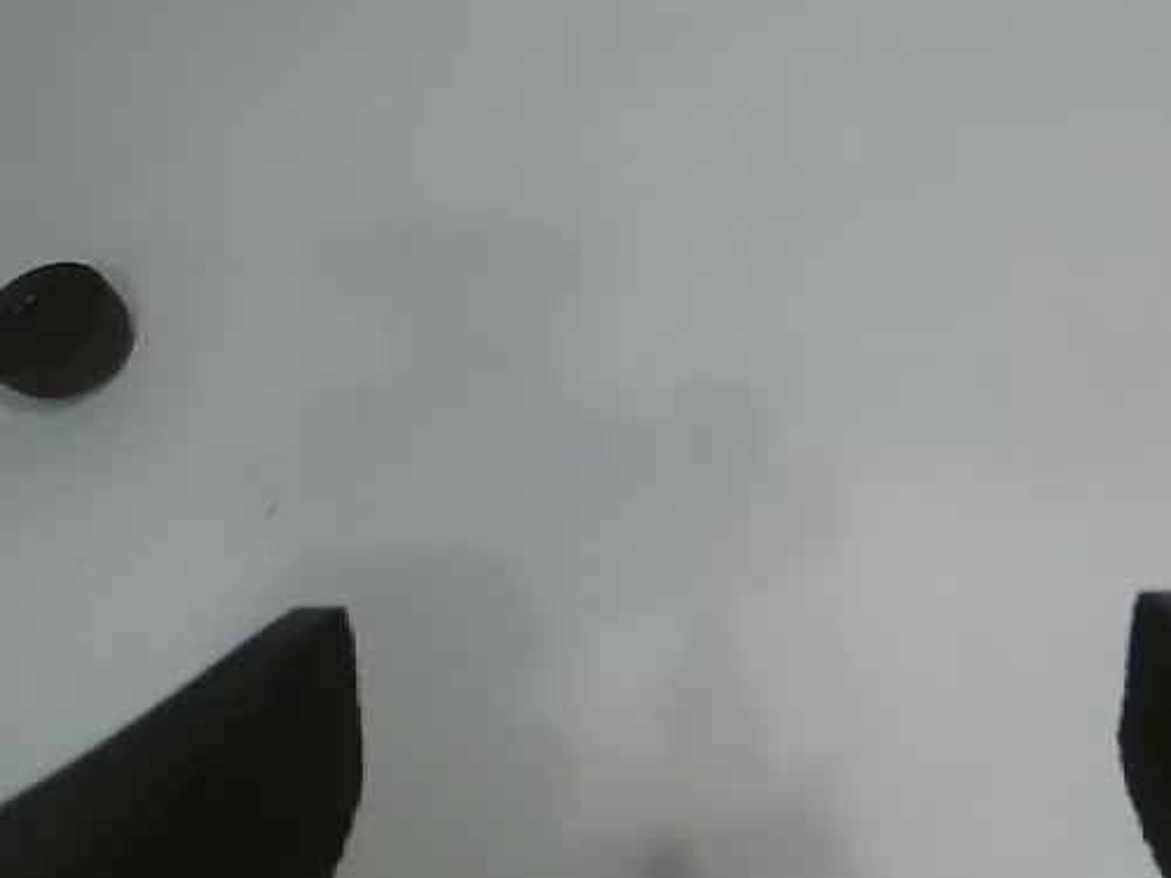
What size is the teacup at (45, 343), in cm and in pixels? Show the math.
Real size ≈ 4.5 cm
Endpoints: (5, 384), (107, 282)
Apparent size = √((107 − 5)² + (384 − 282)²) = 144 px
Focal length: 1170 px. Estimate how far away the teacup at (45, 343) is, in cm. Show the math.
Depth = focal length × real size ÷ apparent size = 1170 × 4.5 ÷ 144 = 36.6 cm
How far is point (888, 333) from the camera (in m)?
0.395
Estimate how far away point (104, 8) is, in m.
0.491
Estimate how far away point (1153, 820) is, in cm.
11.3
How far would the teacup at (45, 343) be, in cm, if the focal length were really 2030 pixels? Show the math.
Depth = focal length × real size ÷ apparent size = 2030 × 4.5 ÷ 144 = 63.4 cm
